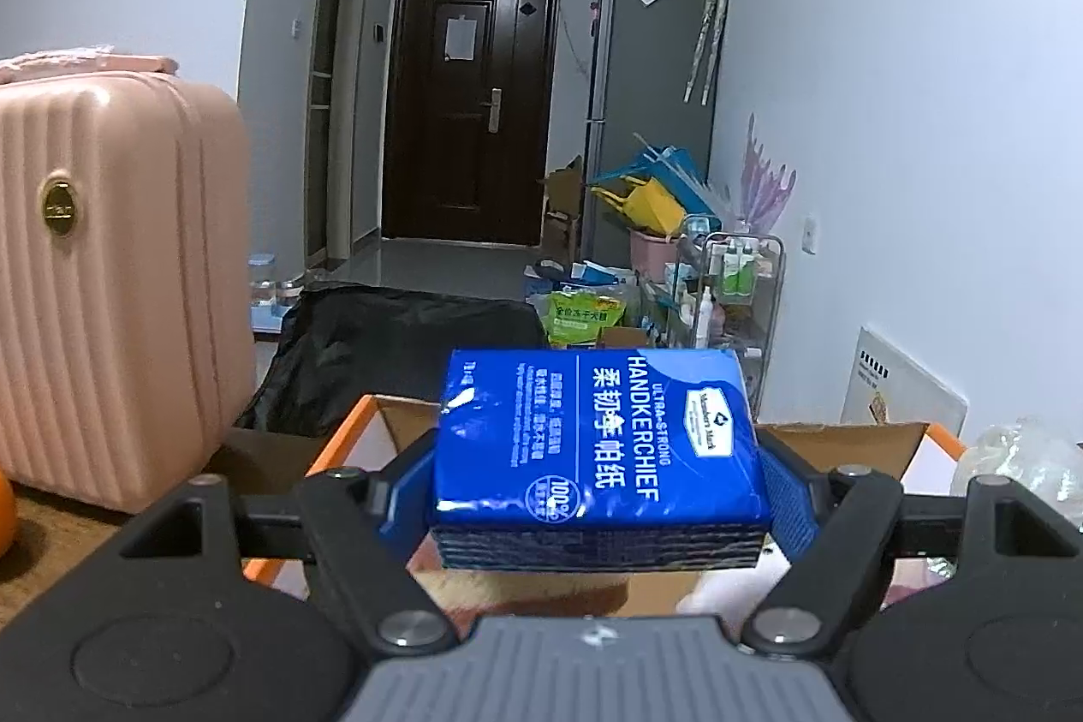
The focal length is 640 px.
Query: Judging by the image, how wide do you think the blue tissue pack is (metres)?
Result: ~0.069 meters.
